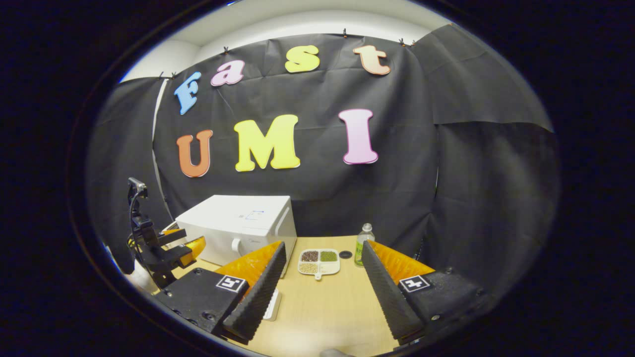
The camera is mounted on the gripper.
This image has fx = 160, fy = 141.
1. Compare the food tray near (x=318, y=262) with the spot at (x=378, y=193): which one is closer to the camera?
Of the food tray near (x=318, y=262) and the spot at (x=378, y=193), the shallower in depth is the food tray near (x=318, y=262).
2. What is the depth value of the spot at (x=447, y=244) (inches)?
The distance from the camera to the spot at (x=447, y=244) is 22.9 inches.
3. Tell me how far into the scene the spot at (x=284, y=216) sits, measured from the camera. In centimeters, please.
The spot at (x=284, y=216) is at a depth of 56.8 centimeters.
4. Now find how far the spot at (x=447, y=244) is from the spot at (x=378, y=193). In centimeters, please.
A string stretched from the spot at (x=378, y=193) to the spot at (x=447, y=244) would measure 53.0 centimeters.
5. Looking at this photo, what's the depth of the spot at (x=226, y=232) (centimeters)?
In camera coordinates, the spot at (x=226, y=232) has a depth of 39.7 centimeters.
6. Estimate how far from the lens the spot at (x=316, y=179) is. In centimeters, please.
The spot at (x=316, y=179) sits 79.5 centimeters from the camera.
